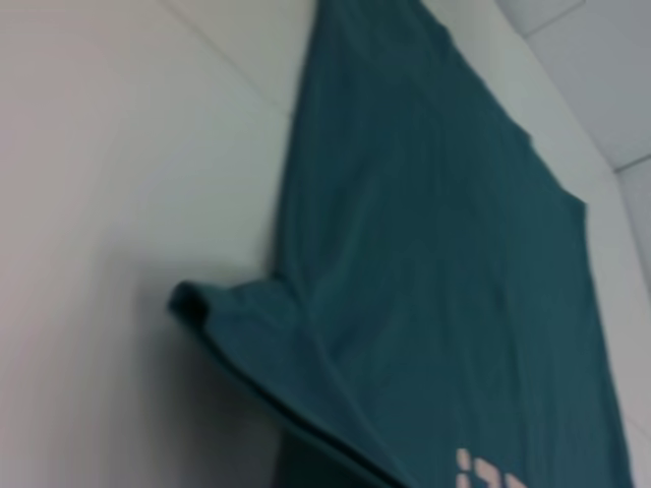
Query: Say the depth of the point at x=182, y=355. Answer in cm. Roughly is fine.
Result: ~25 centimeters.
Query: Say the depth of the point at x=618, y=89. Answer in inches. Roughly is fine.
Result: ~41 inches.
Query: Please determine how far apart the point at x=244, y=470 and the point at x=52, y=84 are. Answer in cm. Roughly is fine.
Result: ~17 centimeters.
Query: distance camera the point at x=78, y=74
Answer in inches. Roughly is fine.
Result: ~10 inches.
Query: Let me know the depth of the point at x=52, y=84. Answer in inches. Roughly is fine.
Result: ~10 inches.
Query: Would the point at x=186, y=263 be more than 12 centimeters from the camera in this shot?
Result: Yes.
